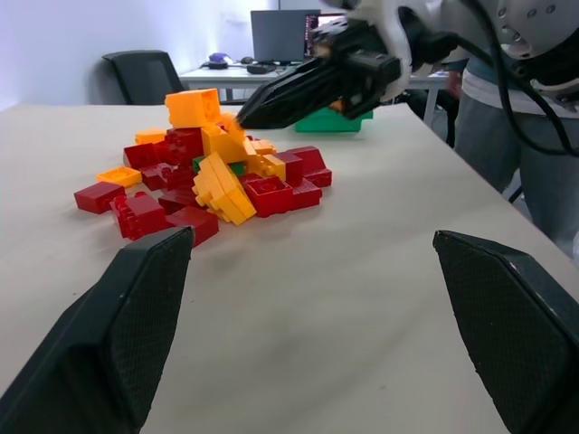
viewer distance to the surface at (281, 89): 241 millimetres
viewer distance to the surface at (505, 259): 74 millimetres
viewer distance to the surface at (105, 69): 1005 millimetres
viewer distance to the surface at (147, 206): 260 millimetres
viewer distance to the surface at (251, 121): 255 millimetres
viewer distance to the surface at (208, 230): 272 millimetres
